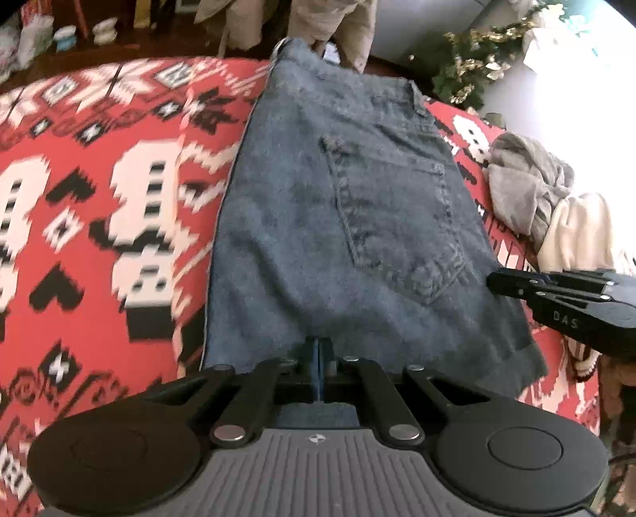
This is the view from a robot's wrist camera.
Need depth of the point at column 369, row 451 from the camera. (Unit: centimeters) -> Somewhere near 5.3 cm.
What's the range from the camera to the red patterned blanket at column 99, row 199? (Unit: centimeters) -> Somewhere near 15.6 cm.
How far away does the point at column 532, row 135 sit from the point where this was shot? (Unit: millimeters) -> 910 mm.
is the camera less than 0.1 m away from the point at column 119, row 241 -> No
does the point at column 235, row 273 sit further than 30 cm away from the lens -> No
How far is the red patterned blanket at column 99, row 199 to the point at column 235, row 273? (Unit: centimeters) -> It's about 11.5 cm.
